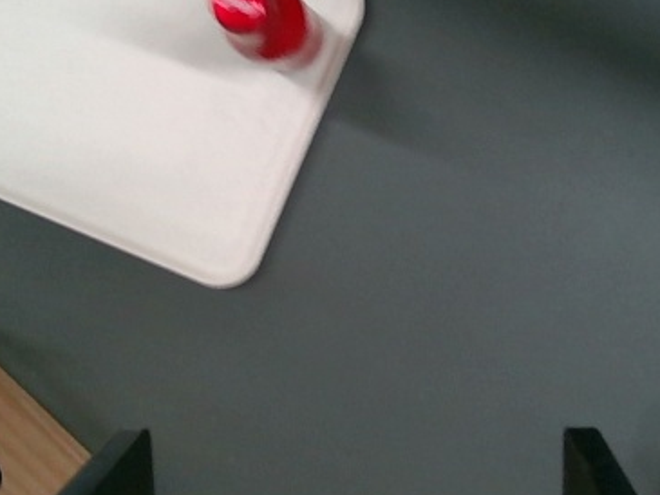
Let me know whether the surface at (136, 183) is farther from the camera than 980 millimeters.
Nope.

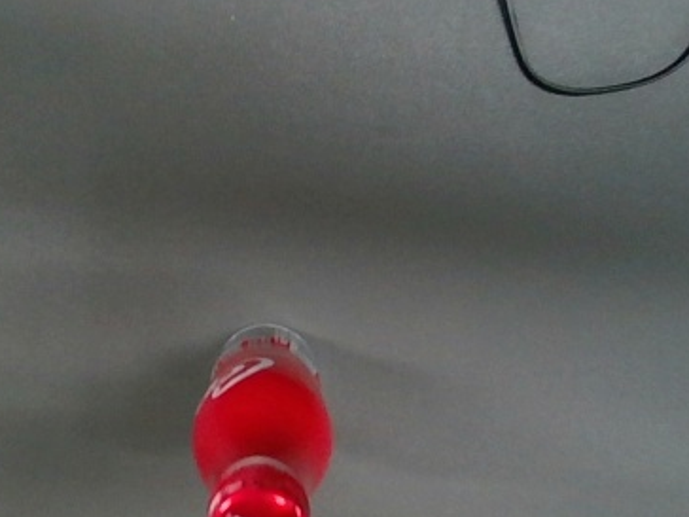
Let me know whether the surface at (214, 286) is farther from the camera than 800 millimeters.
Nope.

